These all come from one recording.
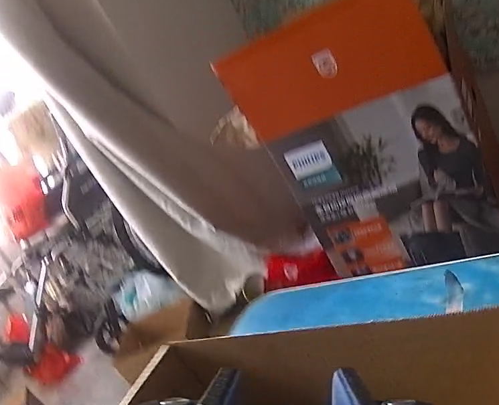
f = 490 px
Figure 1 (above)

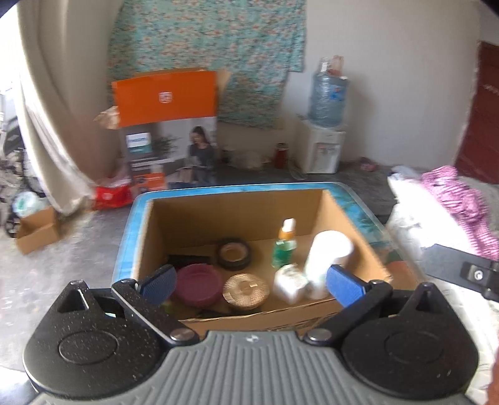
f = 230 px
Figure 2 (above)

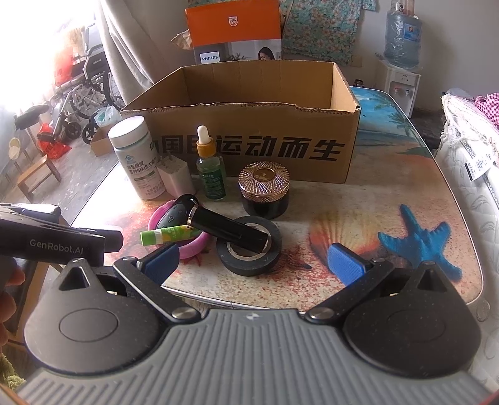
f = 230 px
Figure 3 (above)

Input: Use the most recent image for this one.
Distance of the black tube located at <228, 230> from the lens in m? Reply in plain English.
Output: From where the picture was taken, the black tube located at <228, 230> is about 0.23 m away.
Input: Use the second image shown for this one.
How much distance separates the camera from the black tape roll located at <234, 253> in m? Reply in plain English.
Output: The distance between the lens and the black tape roll located at <234, 253> is 0.43 m.
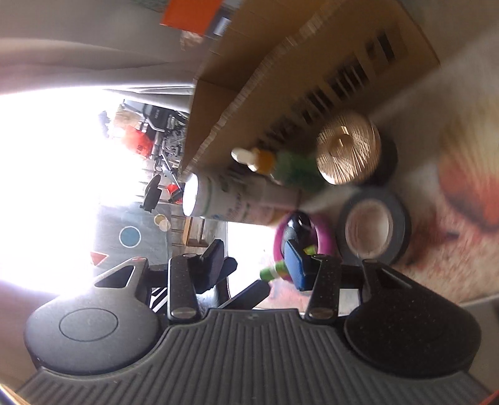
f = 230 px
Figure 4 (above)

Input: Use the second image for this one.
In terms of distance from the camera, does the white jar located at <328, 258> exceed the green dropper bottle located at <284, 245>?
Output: no
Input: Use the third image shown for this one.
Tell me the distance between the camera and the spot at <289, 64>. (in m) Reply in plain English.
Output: The spot at <289, 64> has a depth from the camera of 0.40 m.
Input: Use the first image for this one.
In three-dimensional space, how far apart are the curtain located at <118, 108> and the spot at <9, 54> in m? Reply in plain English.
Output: The vector from the curtain located at <118, 108> to the spot at <9, 54> has a length of 0.37 m.
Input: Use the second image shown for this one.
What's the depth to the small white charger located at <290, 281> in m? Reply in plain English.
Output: The depth of the small white charger located at <290, 281> is 0.34 m.
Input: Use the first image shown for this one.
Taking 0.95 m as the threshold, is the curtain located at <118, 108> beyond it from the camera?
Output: yes
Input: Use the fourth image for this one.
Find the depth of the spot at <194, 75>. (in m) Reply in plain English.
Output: Relative to the camera, the spot at <194, 75> sits at a depth of 1.31 m.
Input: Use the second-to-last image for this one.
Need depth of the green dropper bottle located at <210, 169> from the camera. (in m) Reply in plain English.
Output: The depth at the green dropper bottle located at <210, 169> is 0.27 m.
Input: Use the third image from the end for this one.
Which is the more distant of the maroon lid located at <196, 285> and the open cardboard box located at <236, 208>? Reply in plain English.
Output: Of the maroon lid located at <196, 285> and the open cardboard box located at <236, 208>, the camera is farther from the open cardboard box.
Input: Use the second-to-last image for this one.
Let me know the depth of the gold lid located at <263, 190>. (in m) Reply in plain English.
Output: The gold lid located at <263, 190> sits 0.25 m from the camera.
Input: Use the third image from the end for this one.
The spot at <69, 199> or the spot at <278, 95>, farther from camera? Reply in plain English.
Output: Comparing the spot at <69, 199> with the spot at <278, 95>, the object at greater depth is the spot at <278, 95>.
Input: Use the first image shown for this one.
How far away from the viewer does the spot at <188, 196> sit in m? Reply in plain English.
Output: From the lens, the spot at <188, 196> is about 1.45 m away.
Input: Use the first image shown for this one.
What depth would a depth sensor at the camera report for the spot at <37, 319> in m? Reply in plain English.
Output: The camera sees the spot at <37, 319> at a depth of 1.67 m.
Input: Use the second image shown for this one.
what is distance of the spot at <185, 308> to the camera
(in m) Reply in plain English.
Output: Judging by eye, the spot at <185, 308> is 0.33 m from the camera.
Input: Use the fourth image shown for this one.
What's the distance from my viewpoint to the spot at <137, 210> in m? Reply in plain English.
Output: The camera is separated from the spot at <137, 210> by 2.22 m.
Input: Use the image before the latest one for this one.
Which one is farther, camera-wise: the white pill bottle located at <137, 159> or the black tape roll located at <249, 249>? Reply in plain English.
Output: Of the white pill bottle located at <137, 159> and the black tape roll located at <249, 249>, the one with the larger depth is the white pill bottle.
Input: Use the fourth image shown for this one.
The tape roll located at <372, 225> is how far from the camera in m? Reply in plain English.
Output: The distance from the camera to the tape roll located at <372, 225> comes out to 0.17 m.
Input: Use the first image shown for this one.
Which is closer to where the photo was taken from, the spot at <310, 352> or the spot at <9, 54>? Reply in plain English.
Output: Of the two, the spot at <310, 352> and the spot at <9, 54>, the one nearest the camera is the spot at <310, 352>.
